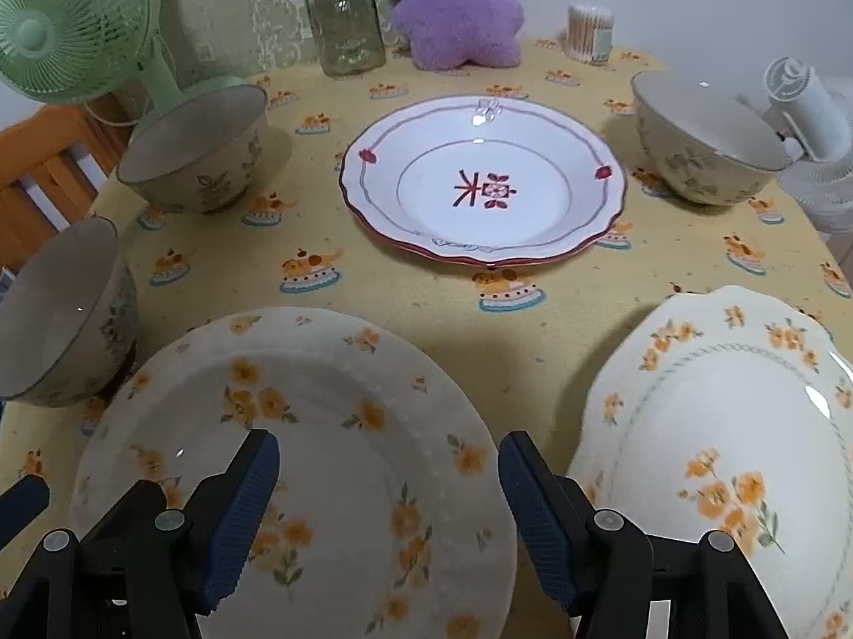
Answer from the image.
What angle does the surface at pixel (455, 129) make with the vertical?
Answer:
about 43°
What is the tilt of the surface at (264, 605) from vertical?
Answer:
about 87°
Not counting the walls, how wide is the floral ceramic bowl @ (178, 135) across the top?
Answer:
about 0.115 m
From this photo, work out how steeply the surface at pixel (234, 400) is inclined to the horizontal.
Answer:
about 36°
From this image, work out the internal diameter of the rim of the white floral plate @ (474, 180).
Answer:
about 0.161 m
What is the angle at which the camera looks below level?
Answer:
about 57°
